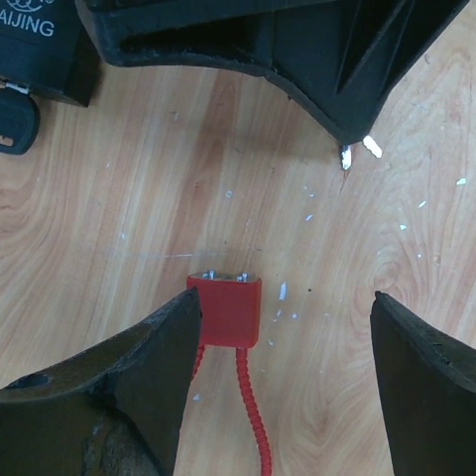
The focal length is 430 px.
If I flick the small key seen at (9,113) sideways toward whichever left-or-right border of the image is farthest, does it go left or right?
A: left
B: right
B
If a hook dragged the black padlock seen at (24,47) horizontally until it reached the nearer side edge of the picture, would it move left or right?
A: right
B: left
B
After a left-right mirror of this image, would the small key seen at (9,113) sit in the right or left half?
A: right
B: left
A
